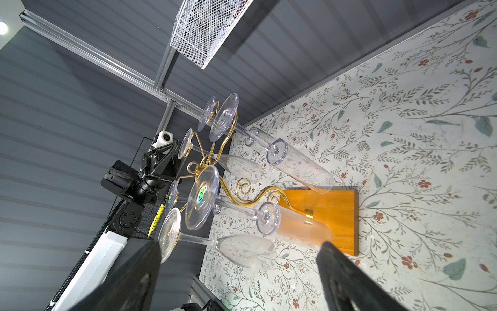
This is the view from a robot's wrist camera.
the floral cloth at pixel (396,125) ahead of fingertips along the tool axis: 288 millimeters
the floral cloth at pixel (396,125) horizontal offset from tool tip: right: 338 millimeters
